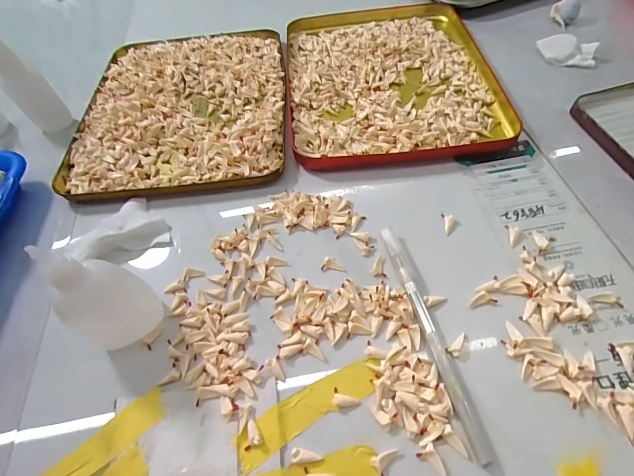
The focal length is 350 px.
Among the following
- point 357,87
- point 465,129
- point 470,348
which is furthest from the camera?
point 357,87

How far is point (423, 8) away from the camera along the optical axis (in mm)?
427

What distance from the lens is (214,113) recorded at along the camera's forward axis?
1.169 feet

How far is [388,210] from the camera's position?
0.903ft

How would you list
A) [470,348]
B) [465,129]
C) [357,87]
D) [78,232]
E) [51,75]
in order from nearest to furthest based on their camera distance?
[470,348], [78,232], [465,129], [357,87], [51,75]

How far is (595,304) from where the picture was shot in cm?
22.1

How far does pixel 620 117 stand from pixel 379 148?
21.6cm

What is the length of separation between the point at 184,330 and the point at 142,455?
7.0 cm

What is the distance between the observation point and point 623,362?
201 millimetres

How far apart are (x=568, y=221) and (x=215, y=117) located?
1.064ft

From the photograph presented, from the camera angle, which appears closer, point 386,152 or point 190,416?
point 190,416

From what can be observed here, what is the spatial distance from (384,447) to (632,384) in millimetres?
144

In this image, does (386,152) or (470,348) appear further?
(386,152)

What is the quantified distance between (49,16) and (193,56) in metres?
0.29

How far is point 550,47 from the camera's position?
0.36 m

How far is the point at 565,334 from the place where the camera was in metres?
0.21

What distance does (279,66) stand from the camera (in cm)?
37.3

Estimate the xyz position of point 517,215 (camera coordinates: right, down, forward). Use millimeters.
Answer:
(153, -17, 264)

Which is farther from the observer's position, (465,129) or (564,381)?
(465,129)

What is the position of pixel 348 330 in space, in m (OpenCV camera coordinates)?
(0.020, 0.059, 0.222)

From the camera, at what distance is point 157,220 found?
10.79 inches

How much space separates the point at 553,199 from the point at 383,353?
184 mm

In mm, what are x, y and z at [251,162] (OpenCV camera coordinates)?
(-56, -64, 294)
